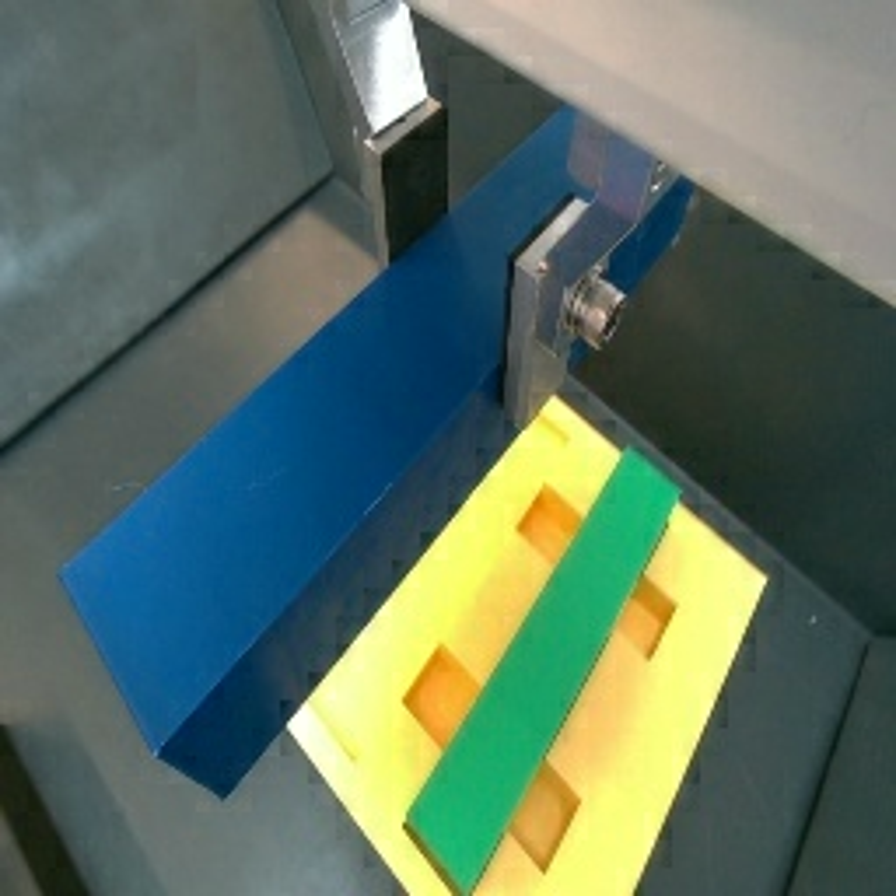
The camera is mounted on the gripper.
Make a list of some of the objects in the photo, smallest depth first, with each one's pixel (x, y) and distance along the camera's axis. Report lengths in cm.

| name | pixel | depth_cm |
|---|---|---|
| green rectangular block | [467, 803] | 24.7 |
| yellow board | [379, 722] | 29.0 |

